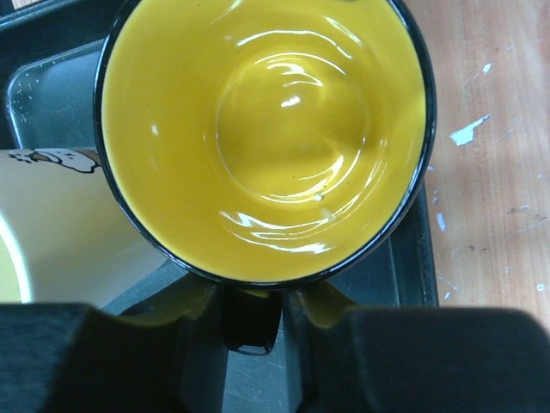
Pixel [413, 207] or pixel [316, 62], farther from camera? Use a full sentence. Of pixel [413, 207] and pixel [316, 62], the one farther from the camera is pixel [413, 207].
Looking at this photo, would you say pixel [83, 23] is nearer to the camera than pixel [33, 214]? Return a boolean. False
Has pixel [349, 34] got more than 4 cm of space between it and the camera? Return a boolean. True
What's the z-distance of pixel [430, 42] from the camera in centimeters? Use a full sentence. Looking through the camera, pixel [430, 42] is about 15 cm away.
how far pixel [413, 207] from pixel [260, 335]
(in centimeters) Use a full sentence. The direct distance between pixel [413, 207] and pixel [260, 335] works out to 8 cm.
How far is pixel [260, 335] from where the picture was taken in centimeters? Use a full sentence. Pixel [260, 335] lies at roughly 11 cm from the camera.
